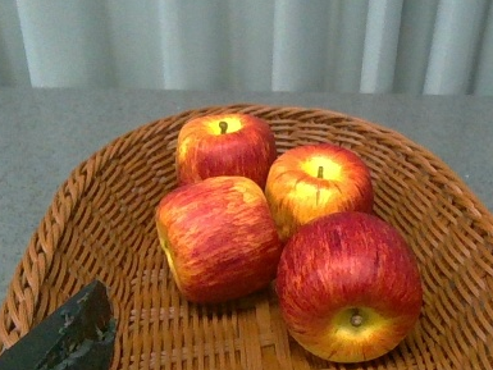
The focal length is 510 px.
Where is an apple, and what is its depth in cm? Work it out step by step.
Position in the image: (347, 286)
Edges: (333, 213), (364, 360)
Size in the image = sqrt((364 - 333)^2 + (360 - 213)^2) = 150 px
Real size ≈ 7.1 cm
Depth = focal length * real size / size in the image = 510 * 7.1 / 150 = 24.1 cm
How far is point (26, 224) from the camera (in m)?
0.378
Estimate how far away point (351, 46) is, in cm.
63.0
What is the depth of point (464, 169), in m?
0.461
